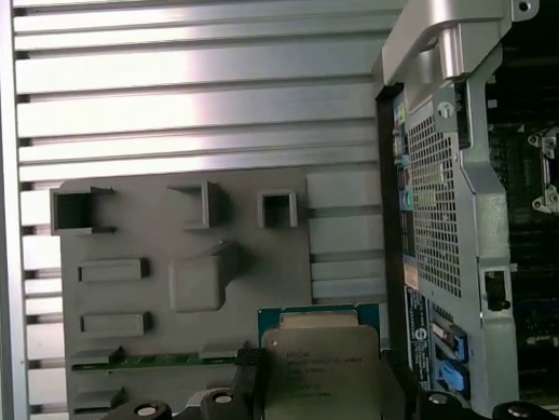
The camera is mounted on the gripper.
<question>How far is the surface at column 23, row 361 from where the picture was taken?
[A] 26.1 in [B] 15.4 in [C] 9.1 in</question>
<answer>[B] 15.4 in</answer>
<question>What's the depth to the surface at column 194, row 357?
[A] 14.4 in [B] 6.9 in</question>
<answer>[A] 14.4 in</answer>
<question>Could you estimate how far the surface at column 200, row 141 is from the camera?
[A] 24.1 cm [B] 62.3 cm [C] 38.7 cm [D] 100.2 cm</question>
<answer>[C] 38.7 cm</answer>
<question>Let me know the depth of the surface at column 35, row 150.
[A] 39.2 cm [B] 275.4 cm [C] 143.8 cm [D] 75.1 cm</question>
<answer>[A] 39.2 cm</answer>
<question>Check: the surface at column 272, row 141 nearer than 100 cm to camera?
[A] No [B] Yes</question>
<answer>[B] Yes</answer>
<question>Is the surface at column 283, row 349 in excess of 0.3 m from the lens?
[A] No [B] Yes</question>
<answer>[A] No</answer>
